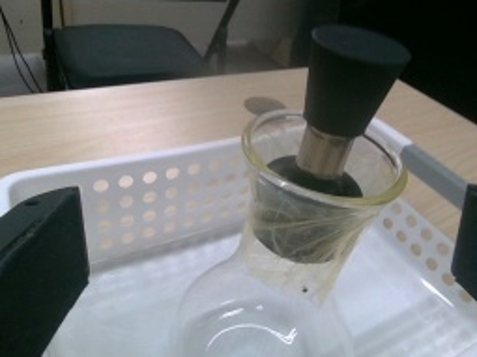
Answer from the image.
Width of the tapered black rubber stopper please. Approx. 2.1 centimetres
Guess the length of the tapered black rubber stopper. Approx. 3.0 centimetres
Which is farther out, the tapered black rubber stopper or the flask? The flask
